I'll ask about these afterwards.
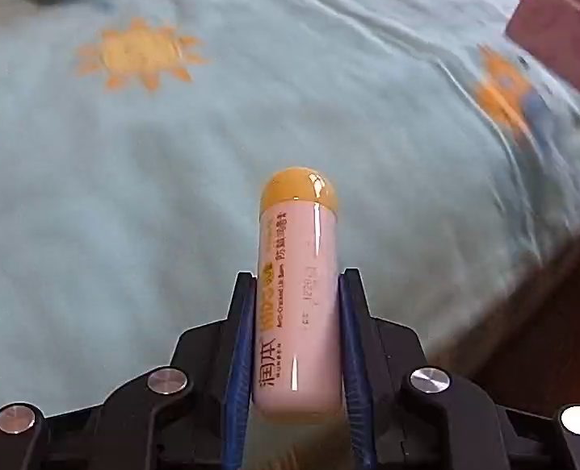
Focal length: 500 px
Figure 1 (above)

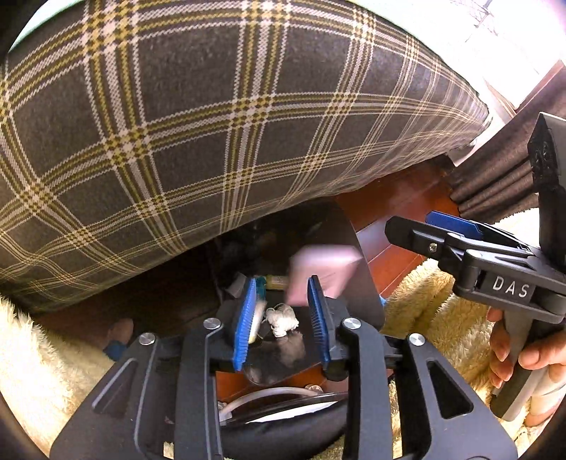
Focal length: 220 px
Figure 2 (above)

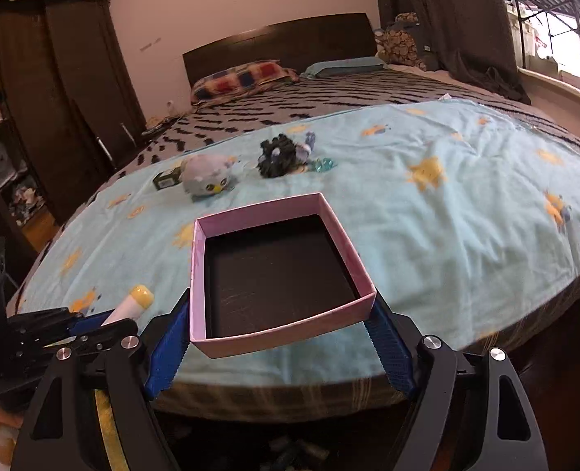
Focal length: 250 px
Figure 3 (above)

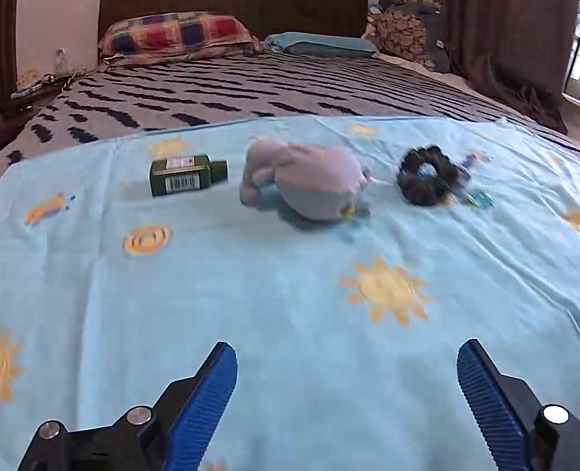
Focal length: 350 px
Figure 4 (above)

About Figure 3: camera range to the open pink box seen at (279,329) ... 88 millimeters
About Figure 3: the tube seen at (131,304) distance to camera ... 172 millimeters
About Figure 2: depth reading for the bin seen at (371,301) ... 257 millimeters
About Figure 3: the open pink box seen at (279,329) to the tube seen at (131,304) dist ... 153 millimeters
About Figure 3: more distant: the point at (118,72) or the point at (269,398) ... The point at (118,72)
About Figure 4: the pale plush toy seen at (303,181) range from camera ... 273 millimeters
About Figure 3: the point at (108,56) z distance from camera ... 1248 millimeters
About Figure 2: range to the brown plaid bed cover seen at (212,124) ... 59 millimeters
